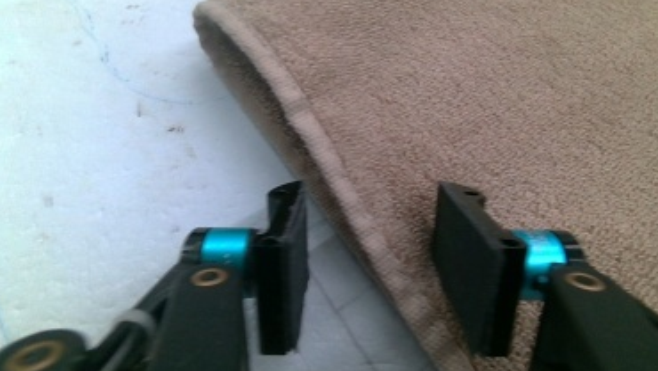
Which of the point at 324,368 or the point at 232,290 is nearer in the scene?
the point at 232,290

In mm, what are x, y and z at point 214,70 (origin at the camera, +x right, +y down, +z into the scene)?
(-41, -41, 140)

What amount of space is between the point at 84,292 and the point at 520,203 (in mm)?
115

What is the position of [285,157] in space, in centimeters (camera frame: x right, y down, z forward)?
(-1.2, -0.8, 10.7)

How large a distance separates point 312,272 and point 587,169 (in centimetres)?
8.6

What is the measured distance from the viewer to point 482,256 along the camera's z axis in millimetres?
72

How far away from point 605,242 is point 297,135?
84 mm

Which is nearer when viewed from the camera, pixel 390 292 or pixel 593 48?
pixel 390 292

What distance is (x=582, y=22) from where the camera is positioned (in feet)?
0.525

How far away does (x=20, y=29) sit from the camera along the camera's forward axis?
14.3 centimetres

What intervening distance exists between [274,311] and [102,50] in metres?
0.123

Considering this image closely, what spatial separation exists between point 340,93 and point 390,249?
0.160ft

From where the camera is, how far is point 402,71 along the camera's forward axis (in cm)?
12.5

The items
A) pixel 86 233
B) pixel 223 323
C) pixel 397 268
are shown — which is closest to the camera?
pixel 223 323

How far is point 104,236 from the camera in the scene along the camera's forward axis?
106mm

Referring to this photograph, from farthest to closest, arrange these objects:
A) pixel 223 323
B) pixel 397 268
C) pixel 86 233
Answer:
pixel 86 233
pixel 397 268
pixel 223 323

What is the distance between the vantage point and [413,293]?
84mm

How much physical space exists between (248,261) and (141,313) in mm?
20

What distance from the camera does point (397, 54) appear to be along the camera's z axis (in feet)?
0.421

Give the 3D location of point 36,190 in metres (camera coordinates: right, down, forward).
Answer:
(-0.084, 0.002, 0.112)

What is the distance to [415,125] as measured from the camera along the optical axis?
11.3 cm

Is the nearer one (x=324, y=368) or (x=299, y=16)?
(x=324, y=368)

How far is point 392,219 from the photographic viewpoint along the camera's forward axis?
96 millimetres
